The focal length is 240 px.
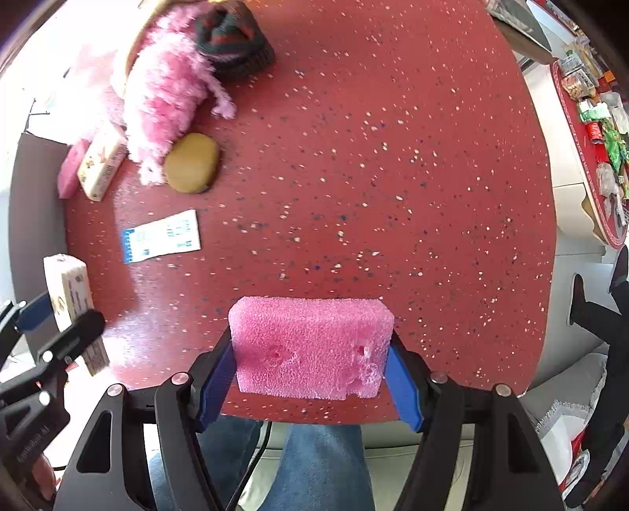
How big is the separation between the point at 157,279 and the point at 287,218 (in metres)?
0.124

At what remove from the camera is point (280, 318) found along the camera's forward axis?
93 mm

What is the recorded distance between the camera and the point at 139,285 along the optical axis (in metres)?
0.181

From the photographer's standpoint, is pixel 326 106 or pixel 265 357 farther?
pixel 326 106

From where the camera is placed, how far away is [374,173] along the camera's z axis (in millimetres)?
155

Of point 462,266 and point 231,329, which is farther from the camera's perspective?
point 462,266

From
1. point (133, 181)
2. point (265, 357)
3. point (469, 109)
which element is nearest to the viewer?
point (265, 357)

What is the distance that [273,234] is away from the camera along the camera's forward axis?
0.166 meters

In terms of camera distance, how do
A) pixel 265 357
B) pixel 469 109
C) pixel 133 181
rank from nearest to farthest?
1. pixel 265 357
2. pixel 469 109
3. pixel 133 181

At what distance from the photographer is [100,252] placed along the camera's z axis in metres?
0.181

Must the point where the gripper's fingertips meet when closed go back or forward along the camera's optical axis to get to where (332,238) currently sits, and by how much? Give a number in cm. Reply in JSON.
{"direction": "forward", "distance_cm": 3.4}

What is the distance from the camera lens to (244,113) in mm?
155

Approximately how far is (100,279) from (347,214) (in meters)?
0.254

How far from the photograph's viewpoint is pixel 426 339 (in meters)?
0.169

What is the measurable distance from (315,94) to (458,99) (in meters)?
0.125

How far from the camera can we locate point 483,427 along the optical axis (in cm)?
5.3

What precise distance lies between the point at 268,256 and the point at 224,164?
0.077 m

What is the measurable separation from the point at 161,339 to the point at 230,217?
0.426 ft

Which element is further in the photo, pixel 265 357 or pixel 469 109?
pixel 469 109

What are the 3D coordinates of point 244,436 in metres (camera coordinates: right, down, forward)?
(-0.103, 0.271, 0.313)

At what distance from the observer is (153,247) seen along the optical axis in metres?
0.174

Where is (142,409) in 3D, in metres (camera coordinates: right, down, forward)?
(-0.056, 0.048, 0.057)

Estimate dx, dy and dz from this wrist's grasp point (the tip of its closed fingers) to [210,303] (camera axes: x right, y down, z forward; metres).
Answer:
(-0.077, -0.010, 0.048)

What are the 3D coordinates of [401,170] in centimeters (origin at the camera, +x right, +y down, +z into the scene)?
(6.7, -7.0, 15.3)

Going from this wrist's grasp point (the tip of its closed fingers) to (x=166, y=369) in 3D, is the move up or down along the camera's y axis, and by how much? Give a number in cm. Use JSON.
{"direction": "down", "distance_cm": 6.1}

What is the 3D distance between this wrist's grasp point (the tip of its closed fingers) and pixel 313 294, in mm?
45
